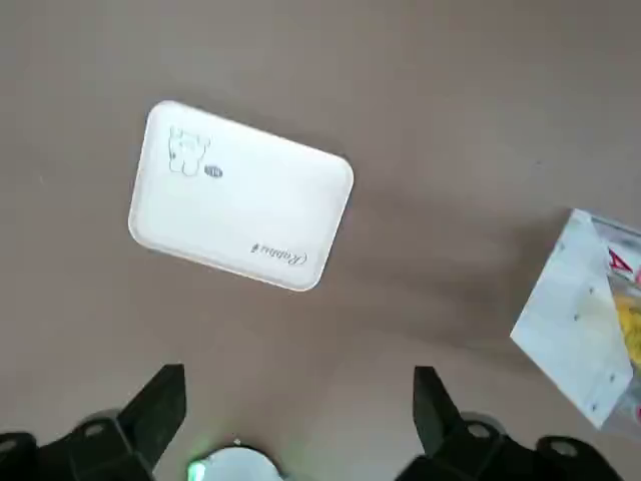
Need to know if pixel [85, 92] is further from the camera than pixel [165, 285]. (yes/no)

no

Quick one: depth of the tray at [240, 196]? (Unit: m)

0.592

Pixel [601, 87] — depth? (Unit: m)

0.558

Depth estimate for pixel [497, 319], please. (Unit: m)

0.662

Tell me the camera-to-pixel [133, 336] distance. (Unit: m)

0.658

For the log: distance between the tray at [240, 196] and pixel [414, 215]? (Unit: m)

0.269

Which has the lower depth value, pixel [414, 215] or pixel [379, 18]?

pixel [379, 18]

